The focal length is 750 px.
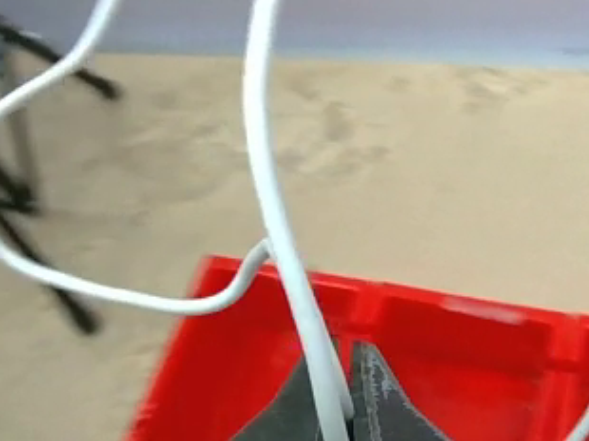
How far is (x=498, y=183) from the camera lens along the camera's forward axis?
0.584 metres

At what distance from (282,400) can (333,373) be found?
0.56 inches

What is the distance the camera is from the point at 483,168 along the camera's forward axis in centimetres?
59.6

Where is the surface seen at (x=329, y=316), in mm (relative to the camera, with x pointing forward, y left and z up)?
(493, -24, -64)

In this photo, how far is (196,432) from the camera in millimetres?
508

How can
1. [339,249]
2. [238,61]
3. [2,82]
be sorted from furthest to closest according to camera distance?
1. [2,82]
2. [238,61]
3. [339,249]

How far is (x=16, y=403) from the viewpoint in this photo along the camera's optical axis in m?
0.584

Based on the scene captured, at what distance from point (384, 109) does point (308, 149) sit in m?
0.076

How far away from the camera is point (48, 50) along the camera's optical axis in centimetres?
67.5

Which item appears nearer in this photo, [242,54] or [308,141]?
[308,141]

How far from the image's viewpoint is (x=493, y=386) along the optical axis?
48.6cm

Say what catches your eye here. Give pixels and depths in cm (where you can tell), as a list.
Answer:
- red plastic tray (462, 346): 47.4 cm
- white cable (257, 107)

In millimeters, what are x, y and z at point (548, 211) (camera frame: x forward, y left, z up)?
(556, -192, 7)

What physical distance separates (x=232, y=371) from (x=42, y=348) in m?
0.169

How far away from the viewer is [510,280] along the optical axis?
0.532 m

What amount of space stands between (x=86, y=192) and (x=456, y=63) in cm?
35.4

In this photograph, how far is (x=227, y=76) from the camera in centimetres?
73.9

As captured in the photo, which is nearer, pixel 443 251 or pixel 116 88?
pixel 443 251
